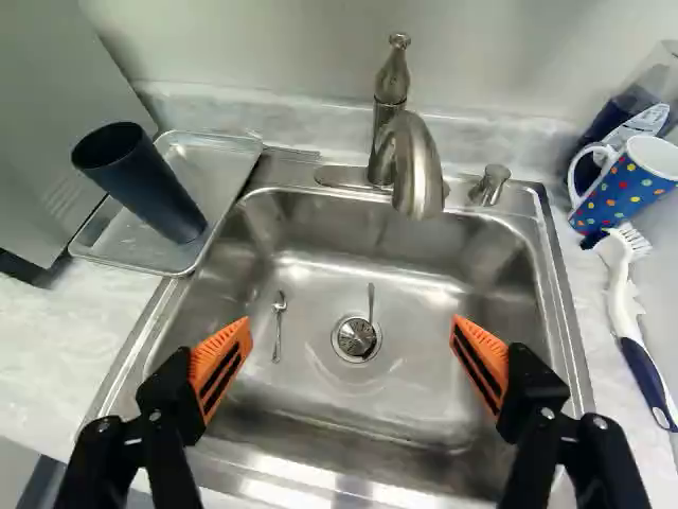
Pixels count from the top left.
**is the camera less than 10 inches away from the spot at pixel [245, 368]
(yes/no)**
No

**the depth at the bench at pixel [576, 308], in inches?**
It's roughly 14.5 inches from the lens.

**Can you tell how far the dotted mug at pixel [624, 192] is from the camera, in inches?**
13.4 inches.

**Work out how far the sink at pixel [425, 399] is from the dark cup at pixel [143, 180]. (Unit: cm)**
About 58.9 centimetres apart.

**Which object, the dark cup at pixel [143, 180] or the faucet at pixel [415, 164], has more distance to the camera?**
It would be the dark cup.

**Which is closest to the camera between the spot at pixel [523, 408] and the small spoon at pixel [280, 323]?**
That's the spot at pixel [523, 408].

